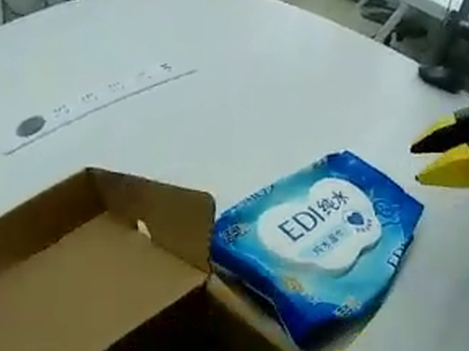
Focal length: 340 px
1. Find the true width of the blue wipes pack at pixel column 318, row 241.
121 millimetres
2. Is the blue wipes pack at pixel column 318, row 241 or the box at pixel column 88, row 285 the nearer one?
The box
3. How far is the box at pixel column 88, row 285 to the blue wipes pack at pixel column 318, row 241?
157 millimetres
